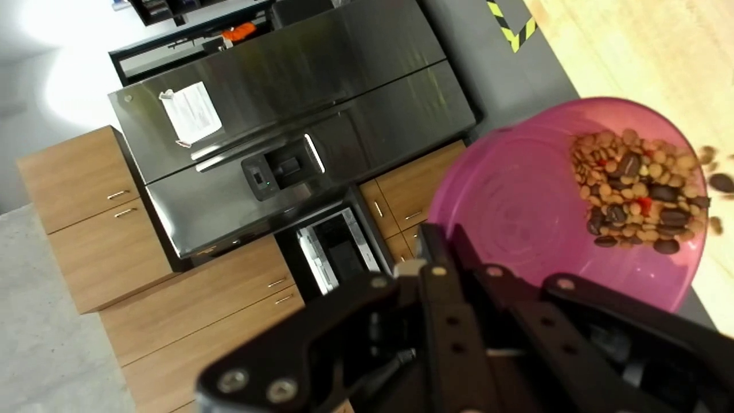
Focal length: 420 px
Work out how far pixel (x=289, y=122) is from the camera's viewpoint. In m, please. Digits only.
2.194

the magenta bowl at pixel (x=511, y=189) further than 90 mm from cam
yes

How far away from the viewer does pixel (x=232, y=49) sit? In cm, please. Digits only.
220.5

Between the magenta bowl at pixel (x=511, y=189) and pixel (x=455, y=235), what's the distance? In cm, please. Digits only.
5.7

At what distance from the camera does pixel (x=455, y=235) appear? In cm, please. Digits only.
15.4

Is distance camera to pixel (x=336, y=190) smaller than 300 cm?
yes

